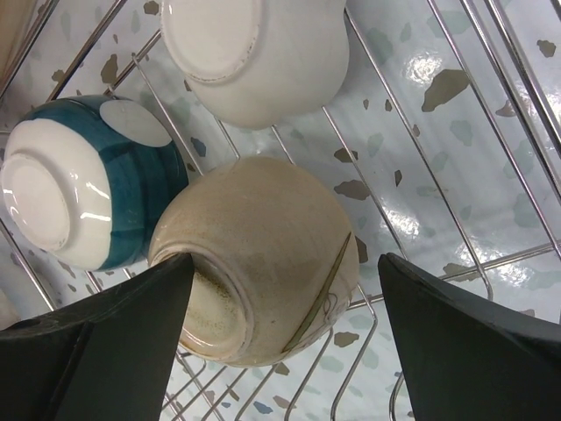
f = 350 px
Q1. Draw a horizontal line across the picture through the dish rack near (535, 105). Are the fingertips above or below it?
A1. below

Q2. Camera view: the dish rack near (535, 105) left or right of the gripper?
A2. right

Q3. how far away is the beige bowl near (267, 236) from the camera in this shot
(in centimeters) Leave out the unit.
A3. 14.2

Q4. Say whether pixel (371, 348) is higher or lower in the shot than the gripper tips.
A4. lower

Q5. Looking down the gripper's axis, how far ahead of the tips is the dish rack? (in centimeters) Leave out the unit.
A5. 5.7

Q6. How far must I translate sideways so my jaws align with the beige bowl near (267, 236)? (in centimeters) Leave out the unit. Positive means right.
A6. -0.7

